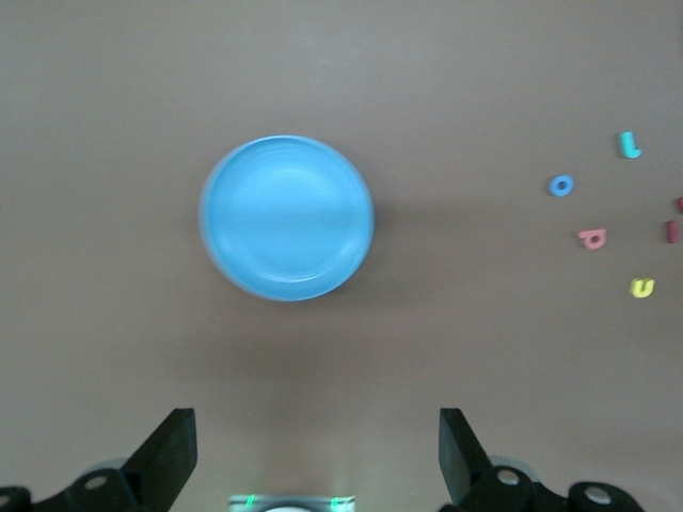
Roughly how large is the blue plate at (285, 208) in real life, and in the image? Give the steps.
Actual size ≈ 19.9 cm
Opposite edges: (200, 218), (372, 218)
Size in the image = 372 - 200 = 172 px
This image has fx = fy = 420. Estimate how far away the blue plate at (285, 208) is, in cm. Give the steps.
Distance = focal length × actual size / size in the image = 420 × 19.9 / 172 = 48.6 cm
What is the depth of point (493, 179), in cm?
49.4
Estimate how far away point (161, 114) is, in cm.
46.8
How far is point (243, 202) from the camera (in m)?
0.491
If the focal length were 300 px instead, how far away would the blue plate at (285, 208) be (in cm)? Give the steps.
Distance = focal length × actual size / size in the image = 300 × 19.9 / 172 = 34.7 cm
